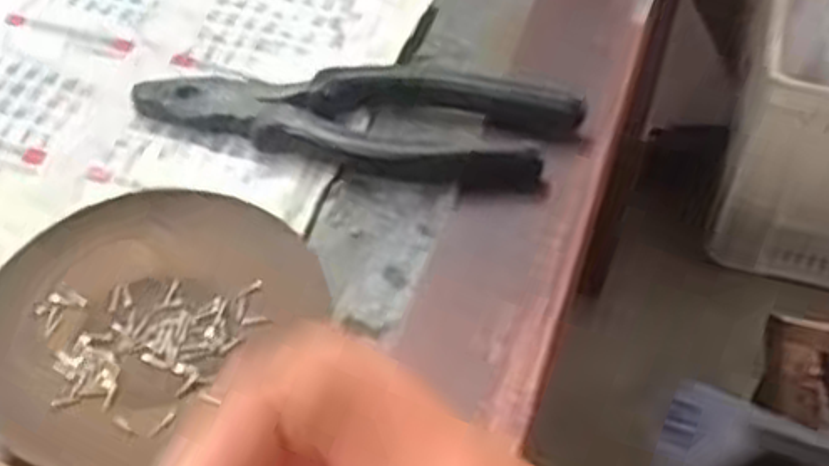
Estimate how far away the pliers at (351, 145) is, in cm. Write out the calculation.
Edges: (154, 80), (573, 143)
Actual span parallel to the image plane: about 16.3 cm
Span in the image = sqrt((573 - 154)^2 + (143 - 80)^2) = 424 px
Focal length: about 1180 px
Depth = focal length * actual span / span in the image = 1180 * 16.3 / 424 = 45.4 cm
